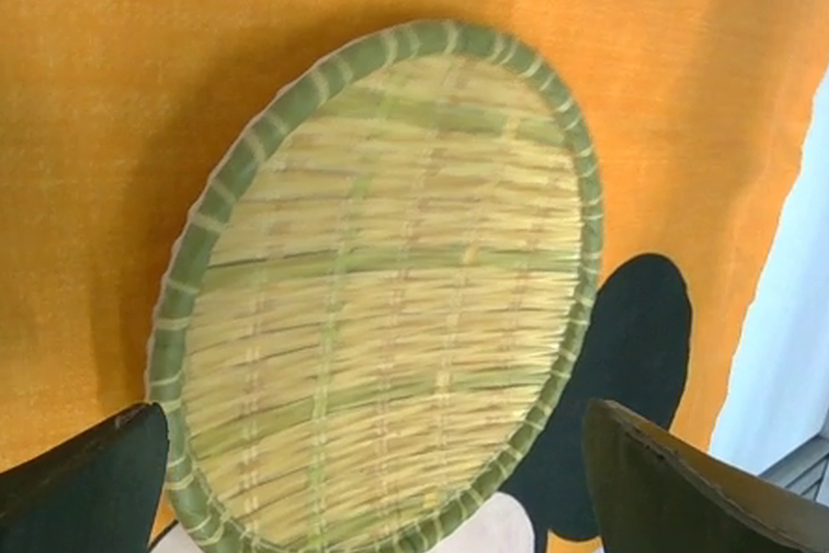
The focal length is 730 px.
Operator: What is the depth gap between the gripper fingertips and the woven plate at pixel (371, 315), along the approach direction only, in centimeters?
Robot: 6.7 centimeters
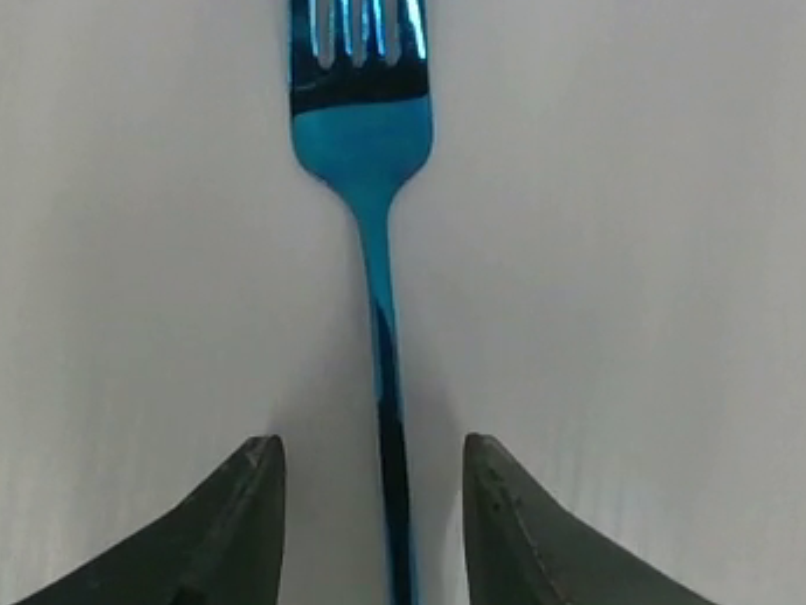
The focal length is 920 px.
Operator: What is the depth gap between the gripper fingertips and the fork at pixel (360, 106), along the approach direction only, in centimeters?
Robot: 4.6 centimeters
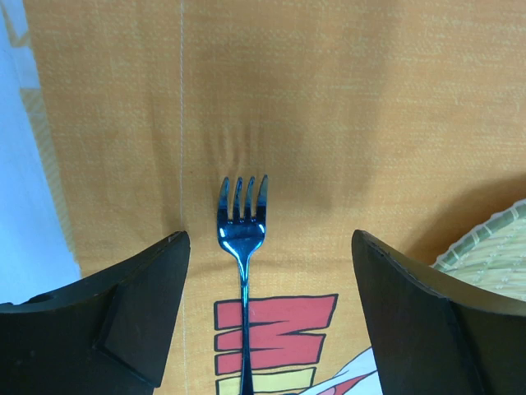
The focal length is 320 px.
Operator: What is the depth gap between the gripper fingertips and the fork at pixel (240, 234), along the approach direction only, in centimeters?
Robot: 0.7 centimeters
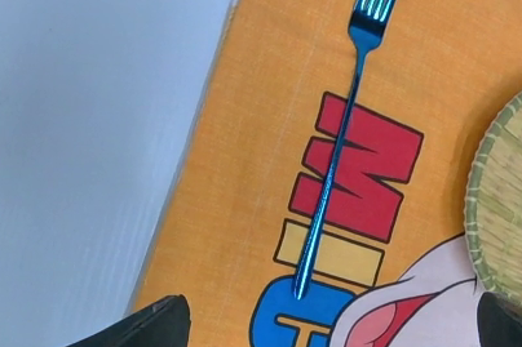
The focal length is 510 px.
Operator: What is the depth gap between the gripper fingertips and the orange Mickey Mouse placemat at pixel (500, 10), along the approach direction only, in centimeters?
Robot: 25.9 centimeters
